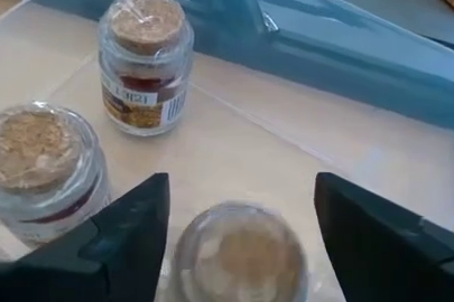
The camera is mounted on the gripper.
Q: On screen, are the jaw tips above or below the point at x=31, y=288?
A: Above
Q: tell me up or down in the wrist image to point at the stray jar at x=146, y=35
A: Up
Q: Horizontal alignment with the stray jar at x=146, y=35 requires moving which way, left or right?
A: Left
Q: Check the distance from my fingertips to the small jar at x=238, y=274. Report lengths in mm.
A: 25 mm
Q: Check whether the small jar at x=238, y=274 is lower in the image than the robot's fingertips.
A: Yes
